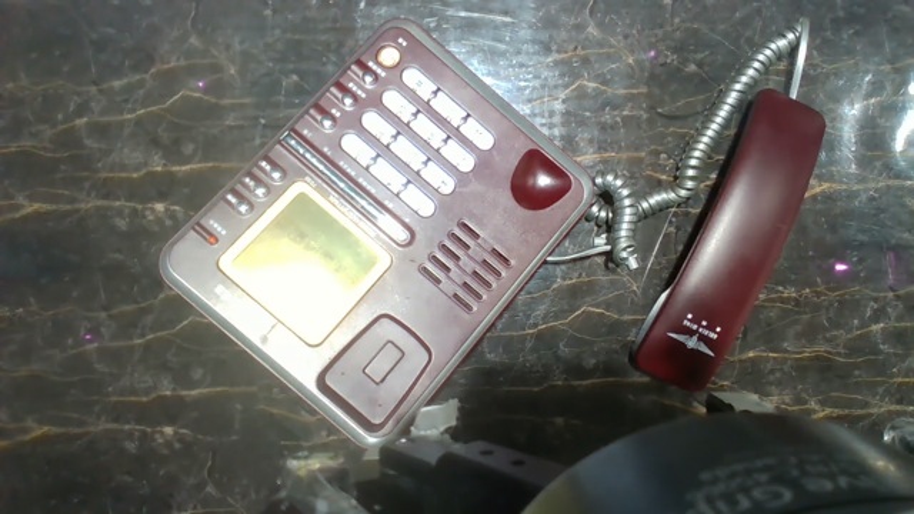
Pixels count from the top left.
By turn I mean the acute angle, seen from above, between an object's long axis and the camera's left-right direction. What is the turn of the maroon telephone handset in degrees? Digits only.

63

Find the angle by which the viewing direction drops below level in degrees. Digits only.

88

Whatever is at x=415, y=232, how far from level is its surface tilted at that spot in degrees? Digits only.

13

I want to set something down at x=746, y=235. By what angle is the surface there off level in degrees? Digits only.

3

